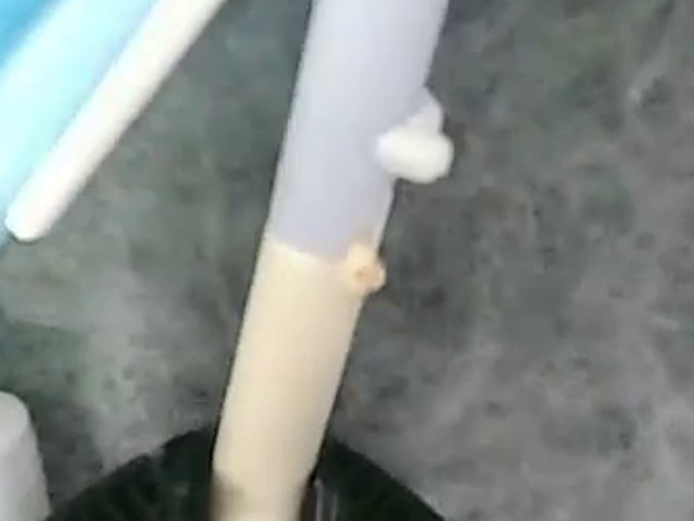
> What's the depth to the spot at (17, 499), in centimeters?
about 11 centimeters
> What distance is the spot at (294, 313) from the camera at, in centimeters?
about 11 centimeters
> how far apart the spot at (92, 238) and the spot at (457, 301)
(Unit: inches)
about 2 inches
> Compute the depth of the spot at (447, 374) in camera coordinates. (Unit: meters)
about 0.12 meters
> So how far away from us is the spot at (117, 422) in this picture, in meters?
about 0.12 meters
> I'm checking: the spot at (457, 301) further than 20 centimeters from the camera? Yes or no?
no
